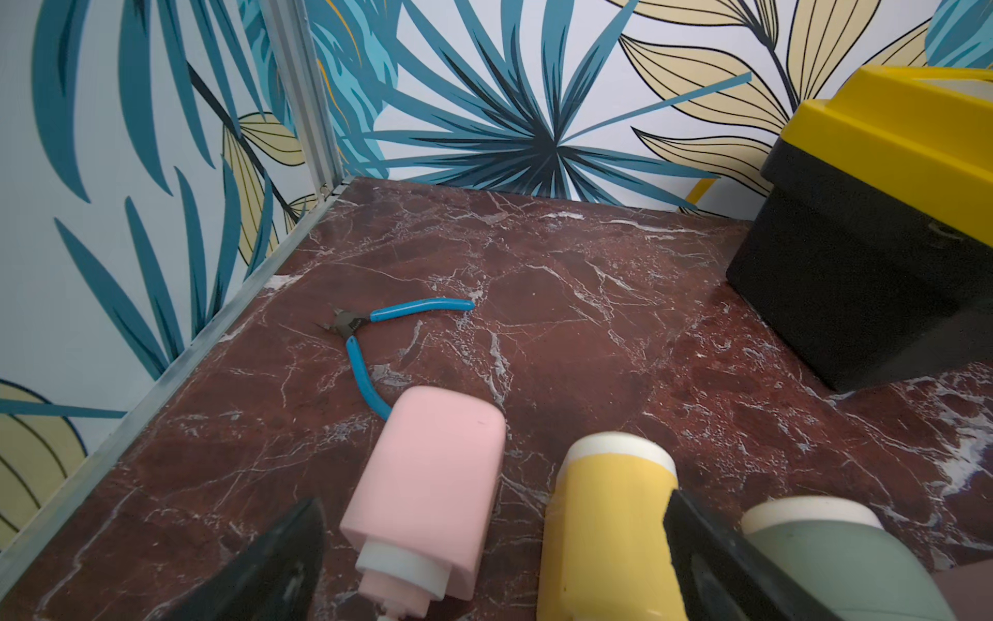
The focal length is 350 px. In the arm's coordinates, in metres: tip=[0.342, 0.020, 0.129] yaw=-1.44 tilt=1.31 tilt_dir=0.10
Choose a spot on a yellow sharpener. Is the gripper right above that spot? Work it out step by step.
Yellow sharpener: at (606, 526)
Where the gripper would land: (484, 559)
Offset right in the picture ≈ 0.044 m
Offset up in the picture ≈ 0.007 m
Picture right, in the arm's axes = (cos(yaw), sin(yaw)) = (cos(-1.44), sin(-1.44)) = (0.130, -0.991)
Picture up, in the arm's axes = (-sin(yaw), cos(yaw)) = (0.991, 0.130)
Move = offset right × picture right + offset up × picture up = 0.044 × (0.130, -0.991) + 0.007 × (0.991, 0.130) = (0.013, -0.043) m
Target = tip + move = (0.342, 0.020) + (0.013, -0.043) = (0.355, -0.023) m
Distance to move = √(0.013² + (-0.043)²) = 0.045 m
Lined up (within 0.02 m)? 0.045 ≥ 0.02, so no
